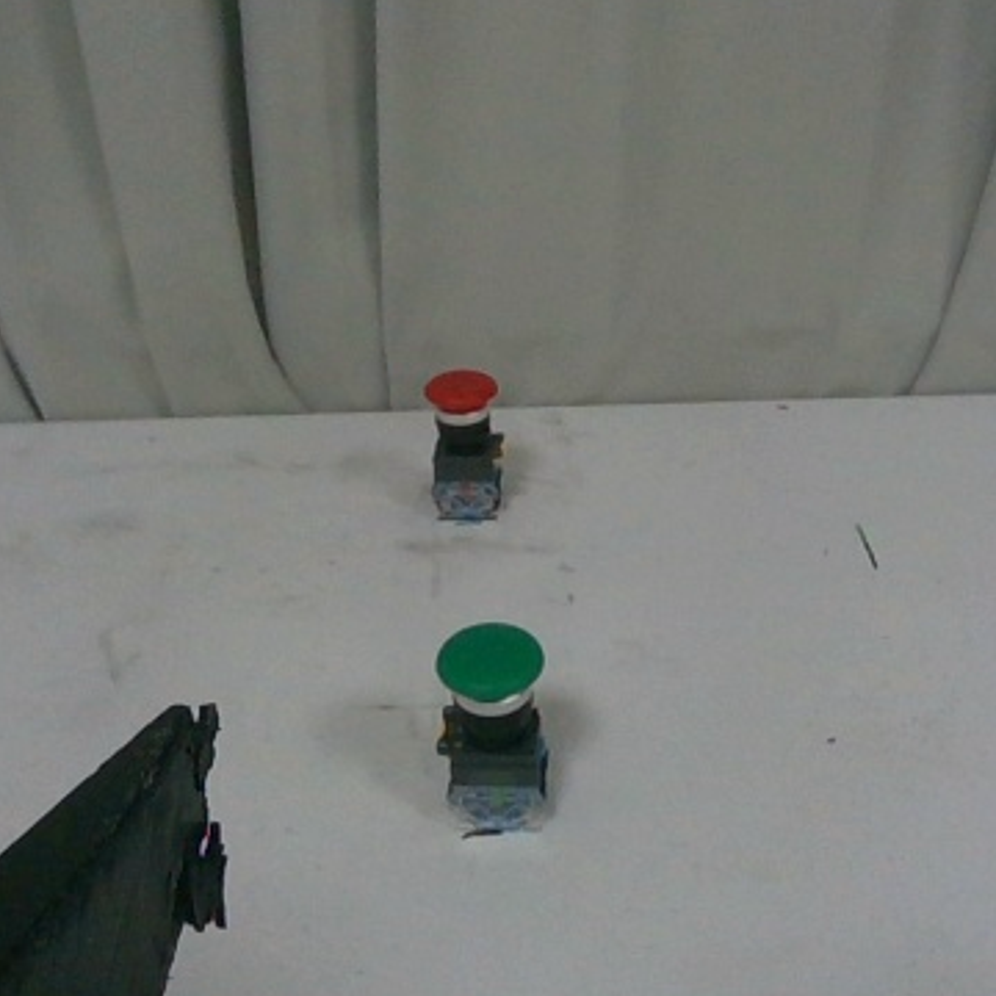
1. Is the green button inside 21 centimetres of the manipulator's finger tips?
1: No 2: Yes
1
